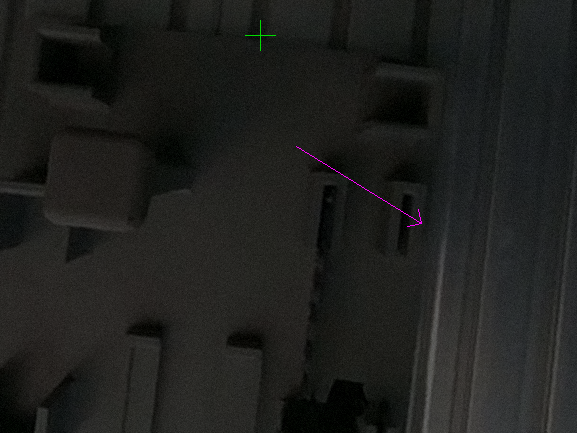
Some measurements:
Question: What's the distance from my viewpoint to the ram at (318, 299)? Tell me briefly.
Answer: The scene depth at the ram at (318, 299) is 36.2 cm.

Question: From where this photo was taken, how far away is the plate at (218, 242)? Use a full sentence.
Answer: The plate at (218, 242) lies at roughly 36.0 cm from the camera.

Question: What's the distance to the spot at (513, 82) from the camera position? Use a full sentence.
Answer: The spot at (513, 82) appears at a camera distance of 36.8 cm.

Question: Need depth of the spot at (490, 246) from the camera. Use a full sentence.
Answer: The camera sees the spot at (490, 246) at a depth of 37.3 cm.

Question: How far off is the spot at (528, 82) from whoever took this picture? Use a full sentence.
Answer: Measured from the camera, the spot at (528, 82) is 36.8 cm away.

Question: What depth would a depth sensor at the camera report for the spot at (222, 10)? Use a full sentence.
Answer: The spot at (222, 10) lies at roughly 35.9 cm from the camera.

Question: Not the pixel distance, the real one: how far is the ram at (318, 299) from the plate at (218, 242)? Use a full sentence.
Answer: Between the ram at (318, 299) and the plate at (218, 242), the distance is 5.5 cm.

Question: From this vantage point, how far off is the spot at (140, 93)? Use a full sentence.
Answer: The camera sees the spot at (140, 93) at a depth of 35.4 cm.

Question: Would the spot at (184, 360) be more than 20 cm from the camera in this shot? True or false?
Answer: True.

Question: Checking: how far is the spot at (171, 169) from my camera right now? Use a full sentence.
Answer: Along the camera's viewing axis, the spot at (171, 169) is 33.2 cm out.

